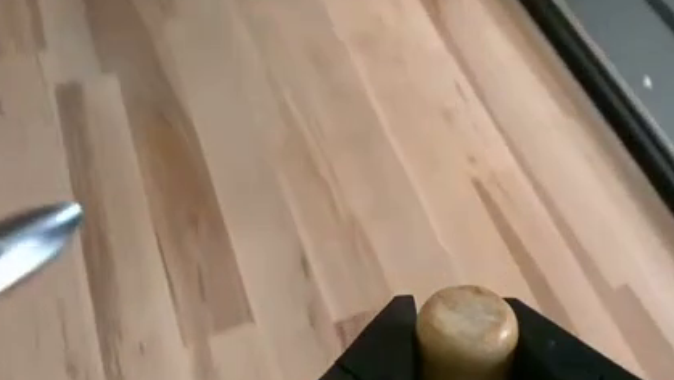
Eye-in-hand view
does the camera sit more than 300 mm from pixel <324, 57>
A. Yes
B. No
A
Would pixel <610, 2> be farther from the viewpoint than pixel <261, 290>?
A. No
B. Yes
B
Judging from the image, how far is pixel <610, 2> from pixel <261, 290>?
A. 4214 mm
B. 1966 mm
B
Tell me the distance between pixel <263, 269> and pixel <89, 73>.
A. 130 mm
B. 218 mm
B
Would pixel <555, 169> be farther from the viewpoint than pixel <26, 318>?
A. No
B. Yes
B
